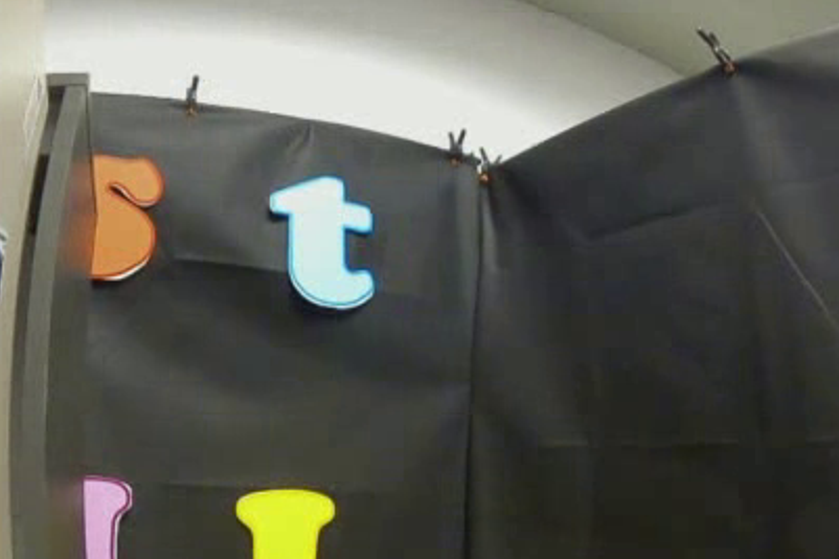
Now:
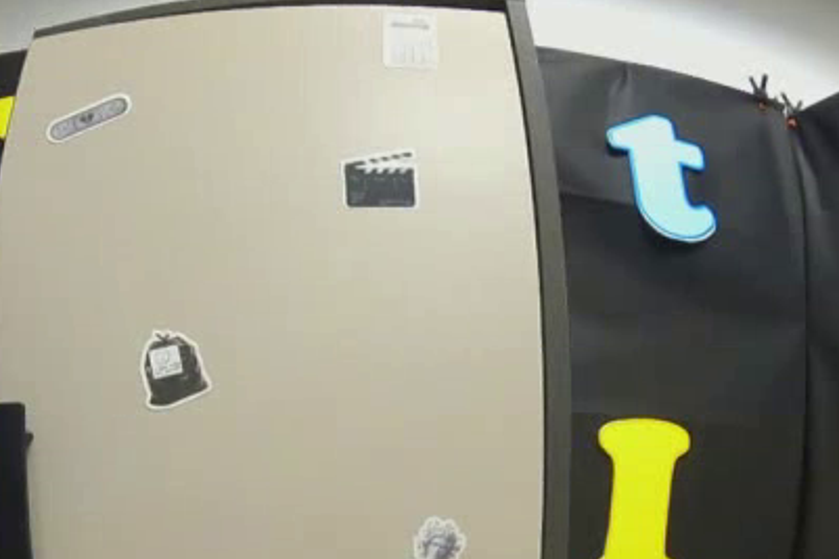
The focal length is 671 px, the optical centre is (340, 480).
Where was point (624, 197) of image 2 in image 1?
[276, 265]
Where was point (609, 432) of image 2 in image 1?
[248, 504]
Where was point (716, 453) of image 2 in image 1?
[366, 520]
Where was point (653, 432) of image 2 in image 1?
[296, 502]
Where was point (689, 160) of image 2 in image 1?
[356, 222]
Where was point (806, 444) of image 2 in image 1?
[468, 505]
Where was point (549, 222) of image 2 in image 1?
[35, 325]
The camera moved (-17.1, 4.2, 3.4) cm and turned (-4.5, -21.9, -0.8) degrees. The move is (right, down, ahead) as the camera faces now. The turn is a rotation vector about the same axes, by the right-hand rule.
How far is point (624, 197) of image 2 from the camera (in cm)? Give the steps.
In image 1: (276, 265)
Lens distortion: too large to triangulate
Depth by eye ~ 95.0 cm
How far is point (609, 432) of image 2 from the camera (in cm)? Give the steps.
In image 1: (248, 504)
Lens distortion: too large to triangulate
Depth by eye ~ 101.0 cm
